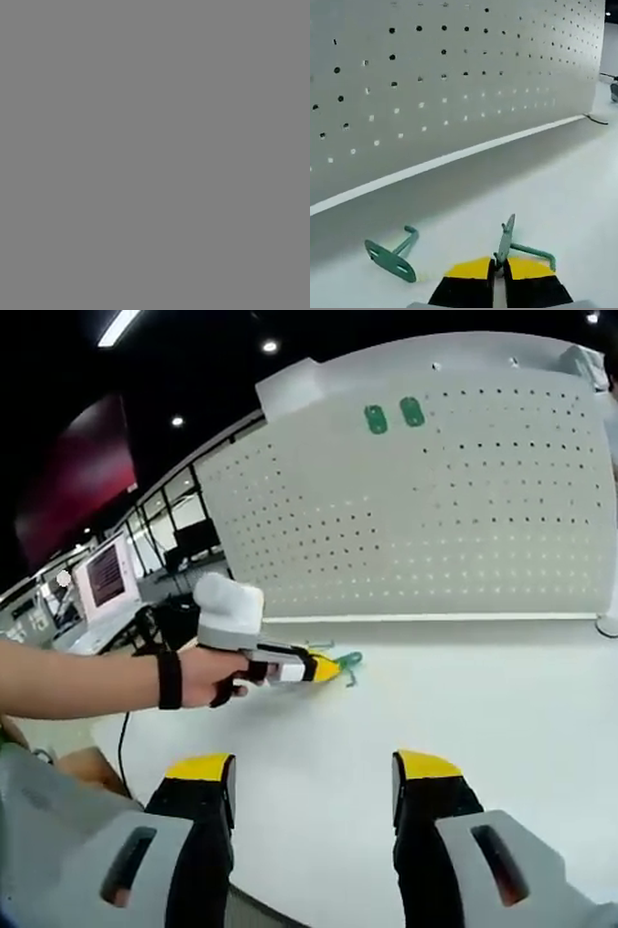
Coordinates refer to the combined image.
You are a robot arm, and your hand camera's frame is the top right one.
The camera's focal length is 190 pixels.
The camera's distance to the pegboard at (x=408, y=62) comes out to 16 cm.
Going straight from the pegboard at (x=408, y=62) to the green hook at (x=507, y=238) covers 17 cm.
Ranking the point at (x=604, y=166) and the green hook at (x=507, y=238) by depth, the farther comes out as the point at (x=604, y=166).
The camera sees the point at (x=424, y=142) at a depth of 21 cm.
